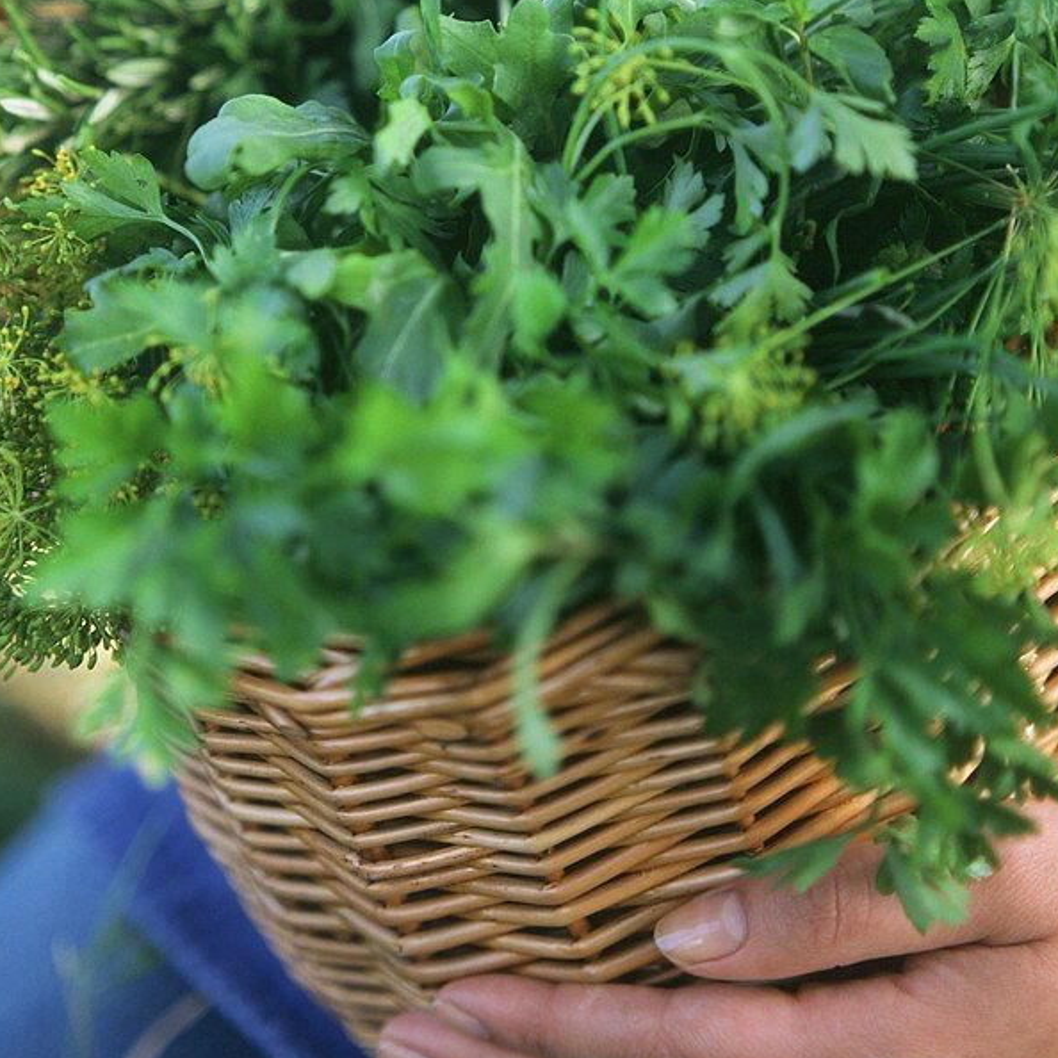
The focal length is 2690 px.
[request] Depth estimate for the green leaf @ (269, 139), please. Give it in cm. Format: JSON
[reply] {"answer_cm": 45.9}
